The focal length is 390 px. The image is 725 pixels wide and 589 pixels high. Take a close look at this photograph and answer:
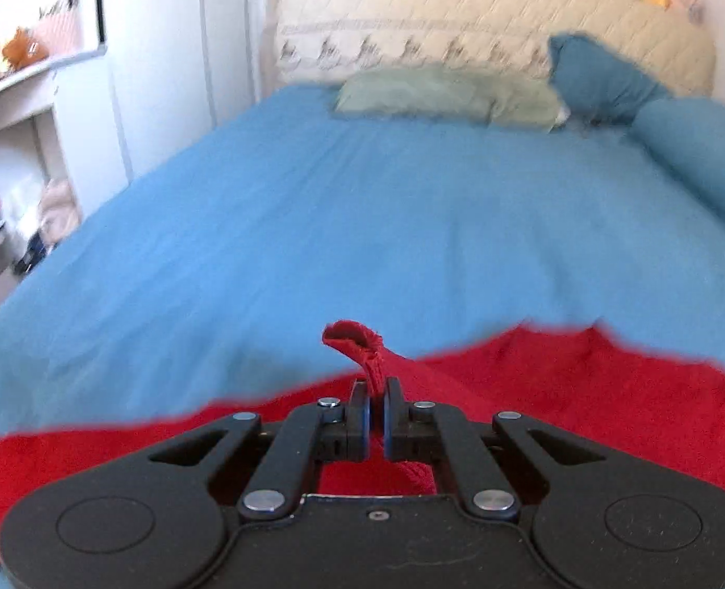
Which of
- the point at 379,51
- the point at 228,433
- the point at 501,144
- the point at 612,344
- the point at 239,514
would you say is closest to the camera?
the point at 239,514

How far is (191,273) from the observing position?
0.365 metres

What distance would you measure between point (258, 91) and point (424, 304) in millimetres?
1547

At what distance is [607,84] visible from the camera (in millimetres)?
1004

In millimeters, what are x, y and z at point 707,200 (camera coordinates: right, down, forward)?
(746, -211, 579)

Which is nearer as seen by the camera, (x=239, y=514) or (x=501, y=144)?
(x=239, y=514)

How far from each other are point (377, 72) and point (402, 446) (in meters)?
1.168

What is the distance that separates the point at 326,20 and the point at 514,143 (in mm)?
967

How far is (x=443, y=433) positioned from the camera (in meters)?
0.085

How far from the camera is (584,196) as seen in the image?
0.546 metres

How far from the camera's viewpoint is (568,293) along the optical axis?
0.340 meters

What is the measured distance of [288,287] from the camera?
1.147 feet

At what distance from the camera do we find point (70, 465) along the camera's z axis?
19.1cm

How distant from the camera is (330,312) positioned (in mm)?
322

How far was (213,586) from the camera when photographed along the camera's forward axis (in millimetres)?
40

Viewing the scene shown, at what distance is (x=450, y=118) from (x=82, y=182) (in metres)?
0.915

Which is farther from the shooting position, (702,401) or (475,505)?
(702,401)

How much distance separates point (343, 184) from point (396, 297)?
0.890 feet

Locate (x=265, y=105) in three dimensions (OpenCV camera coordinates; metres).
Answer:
(-0.291, -0.558, 1.034)

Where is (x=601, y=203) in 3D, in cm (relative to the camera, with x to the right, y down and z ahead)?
(38.0, -14.7, 52.5)

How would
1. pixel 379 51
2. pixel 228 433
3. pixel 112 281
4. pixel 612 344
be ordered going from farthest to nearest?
pixel 379 51
pixel 112 281
pixel 612 344
pixel 228 433

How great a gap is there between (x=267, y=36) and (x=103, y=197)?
3.547 ft
